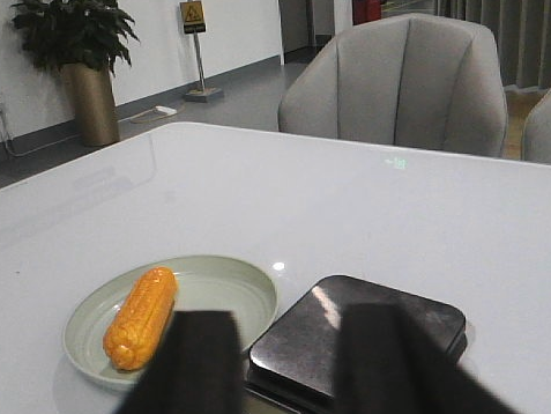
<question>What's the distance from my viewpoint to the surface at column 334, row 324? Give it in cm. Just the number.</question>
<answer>47.2</answer>
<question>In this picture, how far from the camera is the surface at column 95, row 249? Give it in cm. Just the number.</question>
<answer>72.3</answer>
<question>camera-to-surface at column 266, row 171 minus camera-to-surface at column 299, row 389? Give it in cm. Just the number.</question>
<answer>49.0</answer>
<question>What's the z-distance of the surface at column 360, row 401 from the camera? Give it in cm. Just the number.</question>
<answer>8.9</answer>
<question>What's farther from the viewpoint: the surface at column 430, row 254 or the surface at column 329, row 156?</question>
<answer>surface at column 329, row 156</answer>
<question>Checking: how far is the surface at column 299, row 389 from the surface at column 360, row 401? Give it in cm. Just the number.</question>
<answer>34.5</answer>
